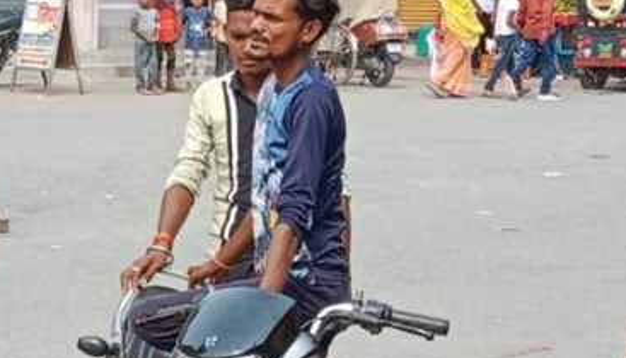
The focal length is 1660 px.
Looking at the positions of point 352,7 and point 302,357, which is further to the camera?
point 352,7

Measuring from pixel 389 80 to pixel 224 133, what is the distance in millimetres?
16938

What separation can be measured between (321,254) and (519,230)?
21.2 ft

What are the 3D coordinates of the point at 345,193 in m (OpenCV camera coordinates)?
(0.09, 0.04, 4.64)

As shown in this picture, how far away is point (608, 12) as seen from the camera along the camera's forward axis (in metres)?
21.3

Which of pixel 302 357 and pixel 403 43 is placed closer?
pixel 302 357

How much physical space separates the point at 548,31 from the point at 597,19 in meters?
1.28

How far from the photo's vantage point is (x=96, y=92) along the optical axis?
1889 cm

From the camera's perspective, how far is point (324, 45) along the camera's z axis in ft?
69.0

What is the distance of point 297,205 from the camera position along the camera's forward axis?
425 cm

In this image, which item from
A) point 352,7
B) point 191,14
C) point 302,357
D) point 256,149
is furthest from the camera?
point 352,7

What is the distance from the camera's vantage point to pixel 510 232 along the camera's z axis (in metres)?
10.7

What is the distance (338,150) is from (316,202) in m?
0.17

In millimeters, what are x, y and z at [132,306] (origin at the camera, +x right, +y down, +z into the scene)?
(-462, 325, 4233)

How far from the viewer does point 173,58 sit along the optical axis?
19.4 meters

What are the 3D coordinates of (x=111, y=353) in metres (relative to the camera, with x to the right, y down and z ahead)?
(-0.52, 0.45, 4.25)

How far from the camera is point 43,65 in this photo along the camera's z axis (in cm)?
1810

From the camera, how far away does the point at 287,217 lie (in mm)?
4238

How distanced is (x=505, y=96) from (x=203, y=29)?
153 inches

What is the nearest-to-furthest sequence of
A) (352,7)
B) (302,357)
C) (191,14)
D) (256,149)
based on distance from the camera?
(302,357) → (256,149) → (191,14) → (352,7)

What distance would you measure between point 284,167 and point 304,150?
91mm

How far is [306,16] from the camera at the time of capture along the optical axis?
435 cm
